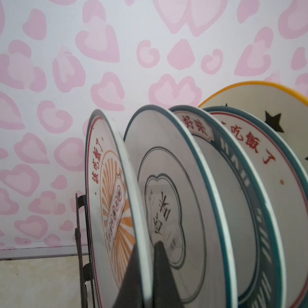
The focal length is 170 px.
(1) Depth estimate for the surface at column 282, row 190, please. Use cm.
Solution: around 12.7cm
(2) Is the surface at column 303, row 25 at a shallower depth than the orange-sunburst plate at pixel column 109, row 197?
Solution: no
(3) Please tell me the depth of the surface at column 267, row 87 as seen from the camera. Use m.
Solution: around 0.141m
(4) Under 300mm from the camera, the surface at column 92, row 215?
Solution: yes
